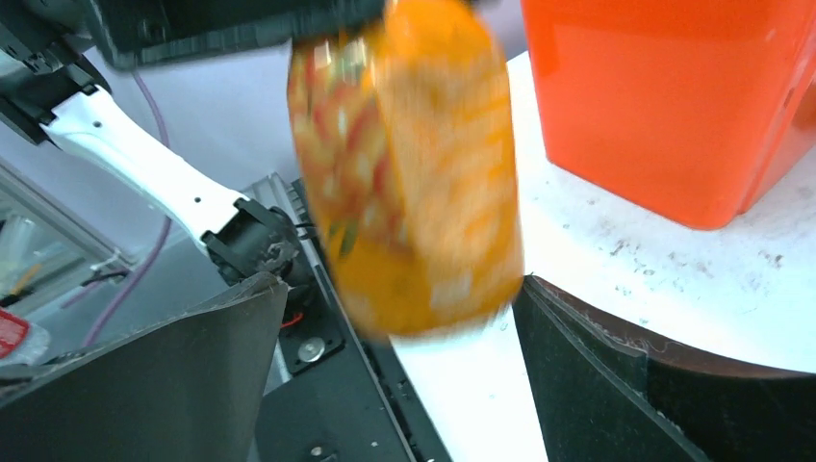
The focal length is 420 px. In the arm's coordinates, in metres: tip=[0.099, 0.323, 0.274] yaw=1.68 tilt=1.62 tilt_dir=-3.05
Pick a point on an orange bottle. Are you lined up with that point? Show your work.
Orange bottle: at (675, 87)
Going straight down, the gripper lands at: (396, 281)
Gap right in the picture: about 0.201 m
Gap up in the picture: about 0.228 m
Picture right, in the arm's axes = (cos(yaw), sin(yaw)) = (cos(1.68), sin(1.68)) = (-0.109, 0.994)
Picture up, in the arm's axes = (-sin(yaw), cos(yaw)) = (-0.994, -0.109)
Move = gap right * picture right + gap up * picture up = 0.201 * (-0.109, 0.994) + 0.228 * (-0.994, -0.109) = (-0.249, 0.175) m
New position = tip + move = (0.099, 0.323) + (-0.249, 0.175) = (-0.150, 0.498) m
Distance to move = sqrt((-0.249)^2 + 0.175^2) = 0.304 m
Lined up (within 0.02 m)? 0.304 >= 0.02, so no
